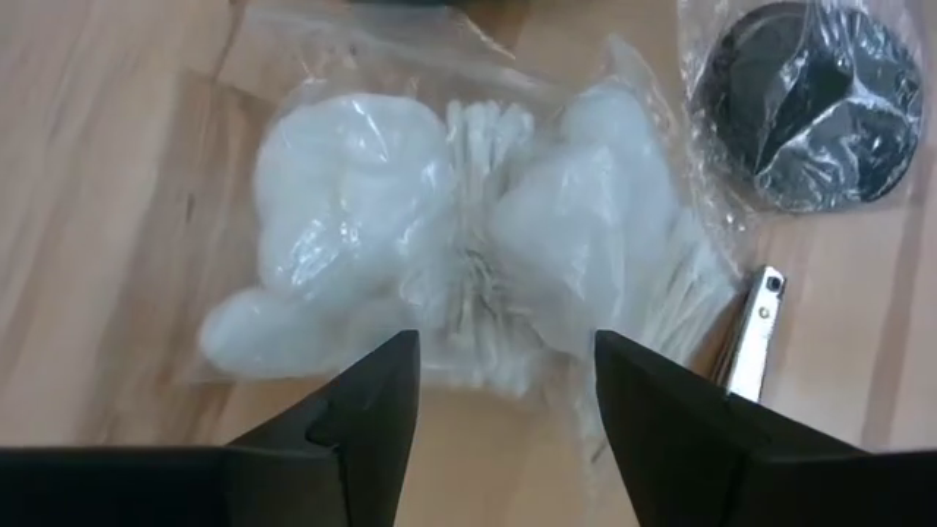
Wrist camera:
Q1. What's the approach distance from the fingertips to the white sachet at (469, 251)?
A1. 0.021 metres

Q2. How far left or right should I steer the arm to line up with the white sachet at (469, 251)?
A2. 0.011 metres left

